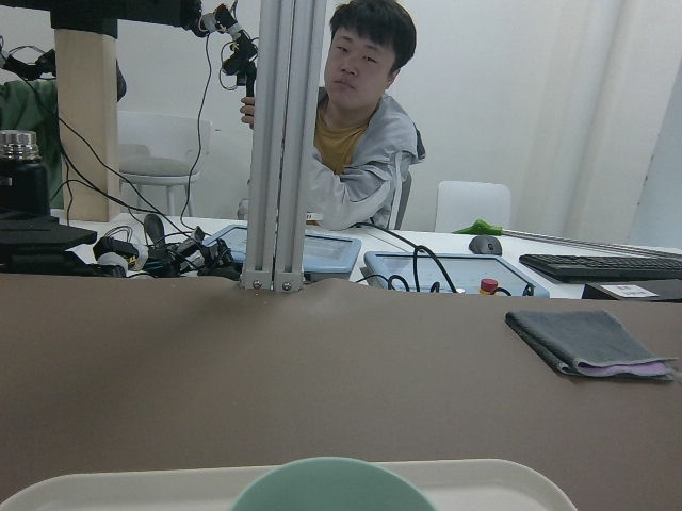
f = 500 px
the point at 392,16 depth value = 111 cm
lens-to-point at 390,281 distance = 69 cm
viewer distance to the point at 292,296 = 55 cm
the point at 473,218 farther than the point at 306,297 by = 147 cm
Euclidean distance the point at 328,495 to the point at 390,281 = 52 cm
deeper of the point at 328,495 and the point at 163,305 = the point at 163,305
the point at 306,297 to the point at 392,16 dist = 83 cm
